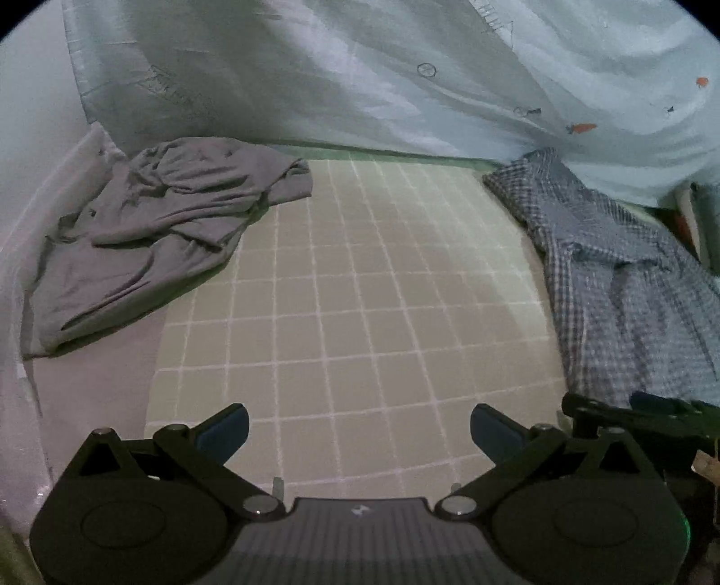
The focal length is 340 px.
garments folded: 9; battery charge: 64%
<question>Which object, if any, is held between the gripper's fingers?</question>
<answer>nothing</answer>
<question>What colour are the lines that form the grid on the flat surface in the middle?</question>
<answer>white</answer>
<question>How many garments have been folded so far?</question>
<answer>9 garments</answer>
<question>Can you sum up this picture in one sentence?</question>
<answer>A black two-fingered gripper is over a beige surface with a grid of pale lines, with a crumpled grey cloth on the left, a checked cloth on the right and a pale printed sheet hanging behind.</answer>
<question>Is the spot located at (89, 396) at a shallower depth than the pale green cutting mat located at (360, 293)? Reply YES or NO.</question>
<answer>YES.</answer>
